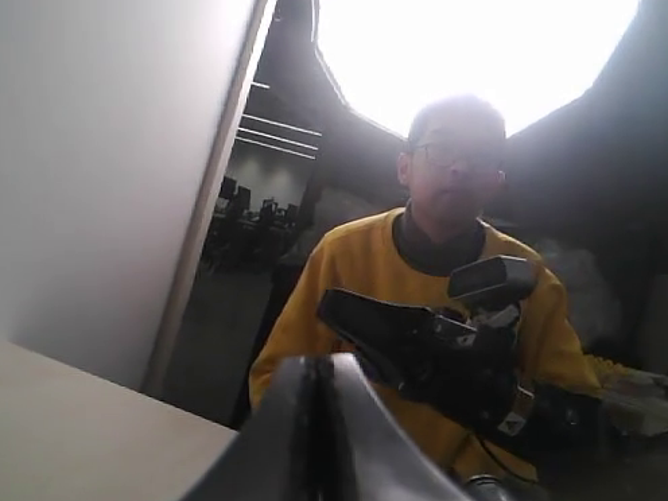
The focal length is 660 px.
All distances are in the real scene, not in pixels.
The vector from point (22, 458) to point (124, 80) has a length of 706 mm.
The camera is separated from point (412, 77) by 1652 mm.
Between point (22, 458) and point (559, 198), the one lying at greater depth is point (559, 198).
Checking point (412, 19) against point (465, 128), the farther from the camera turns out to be point (412, 19).
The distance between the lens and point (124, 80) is 1186 mm.
